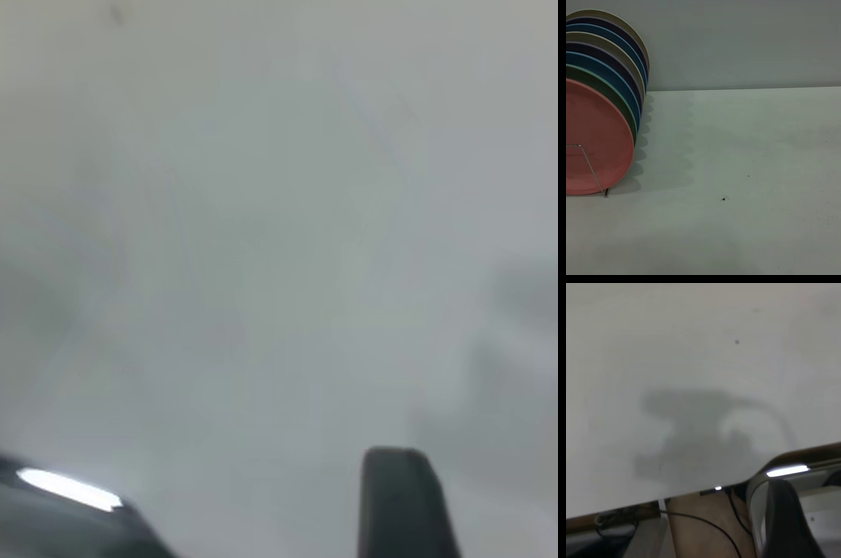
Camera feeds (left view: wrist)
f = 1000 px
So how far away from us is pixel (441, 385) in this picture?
About 487 mm.
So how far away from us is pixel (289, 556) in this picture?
About 497 mm.
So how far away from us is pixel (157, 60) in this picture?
About 516 mm.
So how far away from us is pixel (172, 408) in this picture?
About 508 mm.
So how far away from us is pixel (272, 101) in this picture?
About 505 mm.
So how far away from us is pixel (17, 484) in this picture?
About 526 mm.
